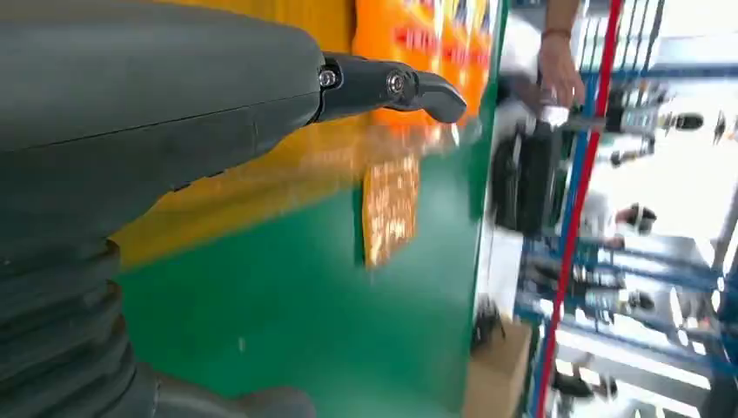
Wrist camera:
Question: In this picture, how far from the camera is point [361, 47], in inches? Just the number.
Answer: 12

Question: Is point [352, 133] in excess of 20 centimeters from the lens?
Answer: Yes.

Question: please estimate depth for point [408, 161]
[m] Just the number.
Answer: 0.46

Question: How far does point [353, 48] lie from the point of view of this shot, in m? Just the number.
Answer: 0.30

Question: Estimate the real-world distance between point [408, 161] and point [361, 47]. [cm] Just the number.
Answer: 18

